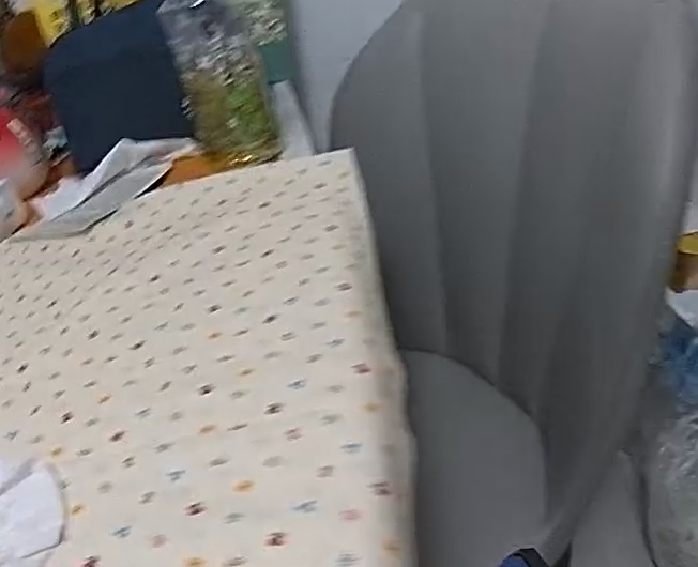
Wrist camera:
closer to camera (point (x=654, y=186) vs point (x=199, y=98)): point (x=654, y=186)
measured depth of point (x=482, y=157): 711 millimetres
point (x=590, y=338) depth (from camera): 557 millimetres
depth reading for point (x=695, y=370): 941 millimetres
